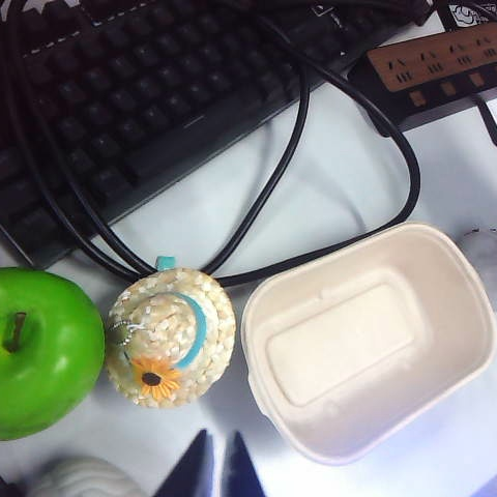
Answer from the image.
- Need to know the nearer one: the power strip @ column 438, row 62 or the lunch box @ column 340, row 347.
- The lunch box
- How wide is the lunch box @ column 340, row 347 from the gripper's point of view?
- Approx. 11.3cm
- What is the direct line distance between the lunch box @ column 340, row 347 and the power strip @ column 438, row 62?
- Approx. 28.5cm
